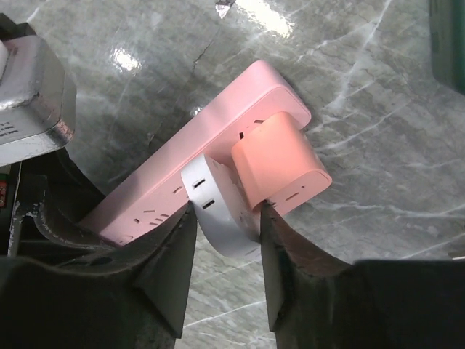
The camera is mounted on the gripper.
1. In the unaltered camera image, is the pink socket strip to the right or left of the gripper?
left
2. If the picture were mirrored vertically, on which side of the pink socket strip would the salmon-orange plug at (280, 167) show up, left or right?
right
